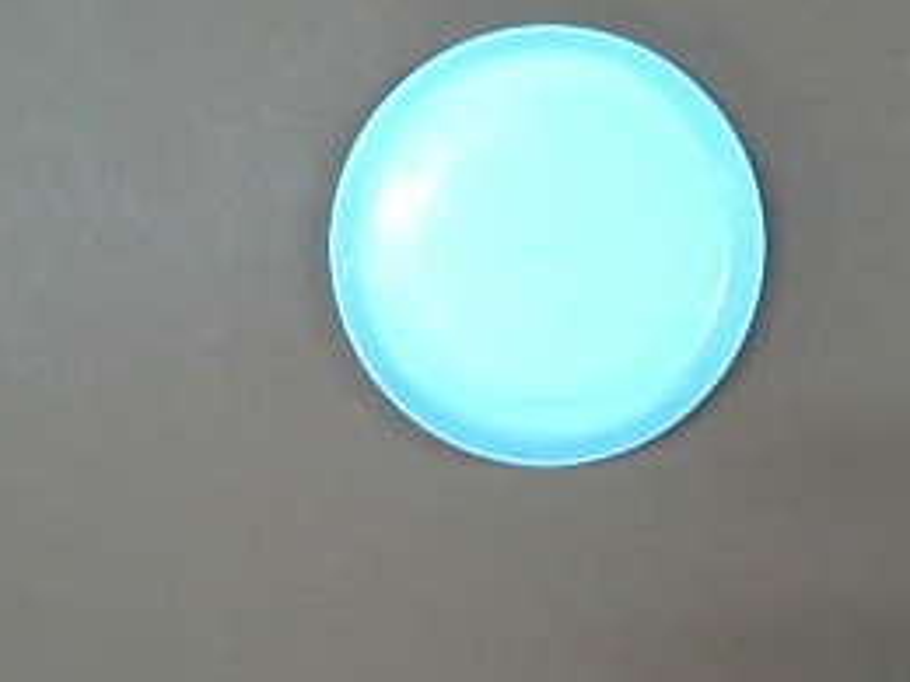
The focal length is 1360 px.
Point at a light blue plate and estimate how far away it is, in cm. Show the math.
Position in the image: (547, 201)
Opposite edges: (547, 26), (547, 463)
Size in pixels = 463 − 26 = 437 px
Real size ≈ 18.5 cm
Depth = focal length × real size ÷ size in pixels = 1360 × 18.5 ÷ 437 = 57.6 cm
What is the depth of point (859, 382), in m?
0.605
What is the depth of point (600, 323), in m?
0.596
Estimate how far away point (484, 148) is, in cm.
58.3
